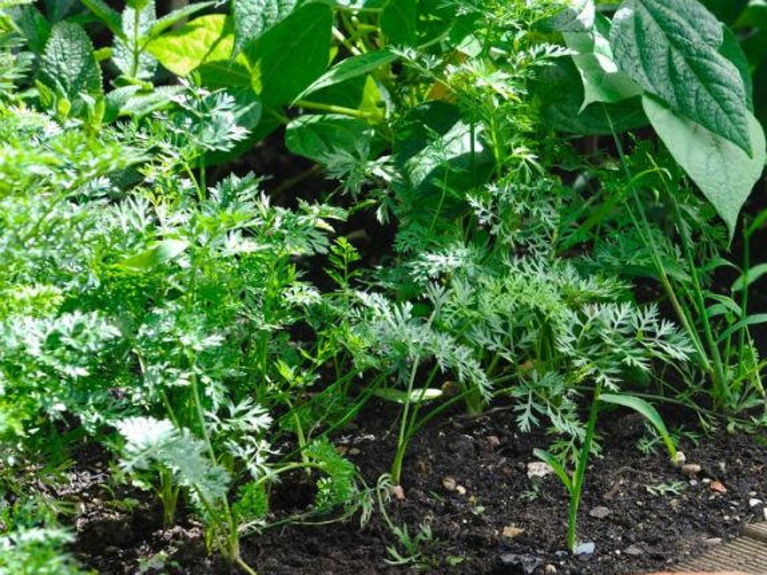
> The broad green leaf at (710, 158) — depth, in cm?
125.8 cm, roughly.
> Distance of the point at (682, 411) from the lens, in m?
The camera is 1.366 m from the point at (682, 411).
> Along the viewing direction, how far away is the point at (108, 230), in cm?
Close to 108.0 cm.
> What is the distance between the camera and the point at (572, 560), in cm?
Looks like 116.5 cm.
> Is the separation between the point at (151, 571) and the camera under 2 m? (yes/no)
Yes.
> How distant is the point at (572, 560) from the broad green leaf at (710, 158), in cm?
Approximately 25.6 cm.
